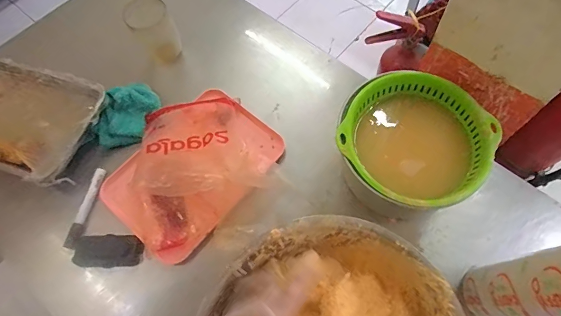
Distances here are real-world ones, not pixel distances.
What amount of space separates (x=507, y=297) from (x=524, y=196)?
26.8 cm

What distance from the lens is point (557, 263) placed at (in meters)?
0.367

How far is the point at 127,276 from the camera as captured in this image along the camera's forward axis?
0.659m

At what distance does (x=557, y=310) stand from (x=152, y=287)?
22.64 inches

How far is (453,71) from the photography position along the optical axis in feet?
1.955

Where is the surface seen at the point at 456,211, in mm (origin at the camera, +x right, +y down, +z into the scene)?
(326, 98, 661)

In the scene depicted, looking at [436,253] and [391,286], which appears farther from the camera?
[436,253]

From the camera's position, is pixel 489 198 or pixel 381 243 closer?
pixel 381 243

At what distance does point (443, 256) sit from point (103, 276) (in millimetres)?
581

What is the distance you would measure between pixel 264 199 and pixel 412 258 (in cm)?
29.1

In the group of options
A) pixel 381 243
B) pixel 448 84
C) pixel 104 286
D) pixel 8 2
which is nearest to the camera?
pixel 381 243

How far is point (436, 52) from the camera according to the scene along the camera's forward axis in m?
0.601

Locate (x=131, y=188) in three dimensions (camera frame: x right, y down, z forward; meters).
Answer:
(-0.263, 0.052, 0.681)

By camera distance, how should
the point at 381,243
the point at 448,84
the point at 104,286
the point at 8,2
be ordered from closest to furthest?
the point at 381,243 < the point at 448,84 < the point at 104,286 < the point at 8,2

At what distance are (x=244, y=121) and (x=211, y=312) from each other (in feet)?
1.124

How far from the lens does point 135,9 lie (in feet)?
2.463

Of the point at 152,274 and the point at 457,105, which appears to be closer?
the point at 457,105

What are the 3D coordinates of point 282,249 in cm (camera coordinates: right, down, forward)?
(0.6, 14.1, 58.0)

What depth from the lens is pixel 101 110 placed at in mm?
741

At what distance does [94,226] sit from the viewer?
680 millimetres

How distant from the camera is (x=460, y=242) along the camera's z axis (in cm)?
63.8

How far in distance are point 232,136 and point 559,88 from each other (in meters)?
0.534

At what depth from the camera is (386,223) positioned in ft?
2.155
